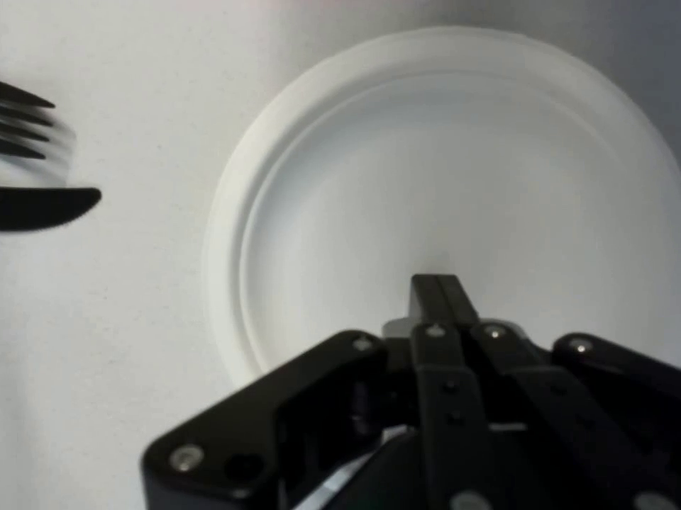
| the white plate @ (420, 177) observed depth (centimeters) | 16.8 |
| depth of point (476, 214) (centimeters) | 16.9 |
| estimated depth of point (467, 117) (centimeters) | 16.4 |
| camera depth of point (59, 375) (centimeters) | 18.5 |
| point (254, 157) z-depth (centimeters) | 16.8 |
